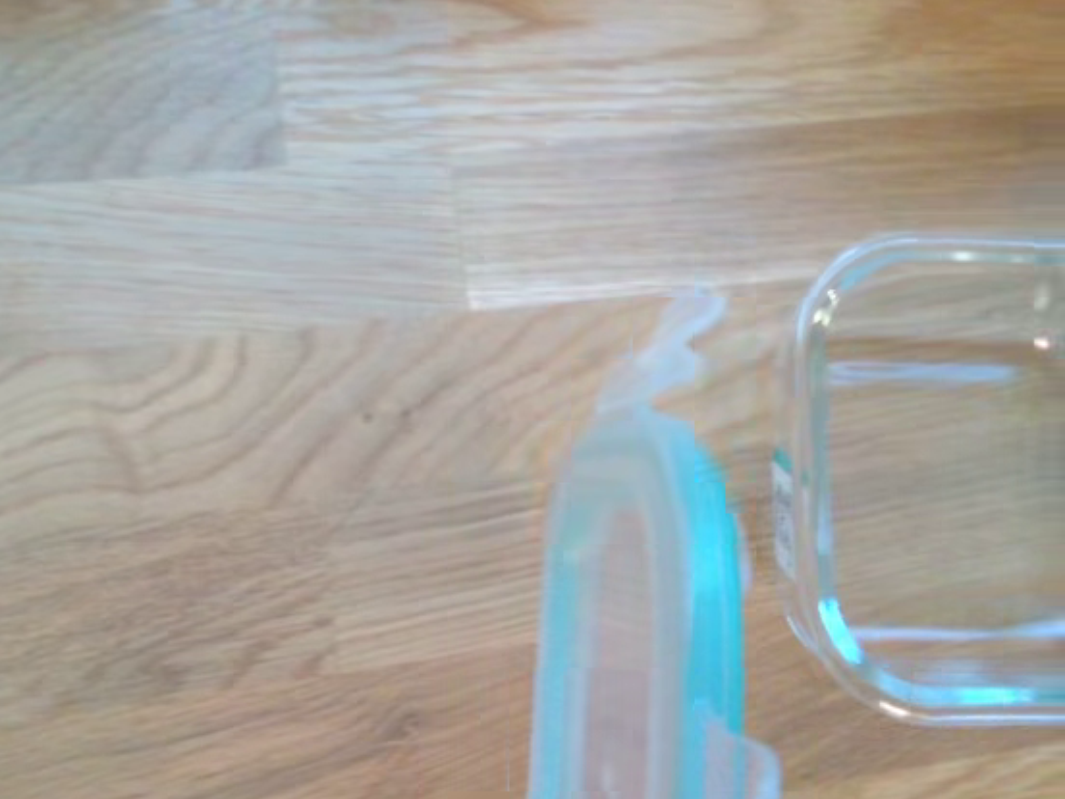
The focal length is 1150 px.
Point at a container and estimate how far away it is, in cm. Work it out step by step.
Position in the image: (921, 456)
Endpoints: (919, 236), (919, 720)
Span in pixels = 720 − 236 = 484 px
Physical span ≈ 15.4 cm
Depth = focal length × physical span / span in pixels = 1150 × 15.4 / 484 = 36.6 cm
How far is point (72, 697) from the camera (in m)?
0.322
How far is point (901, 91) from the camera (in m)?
0.390
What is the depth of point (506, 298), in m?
0.359
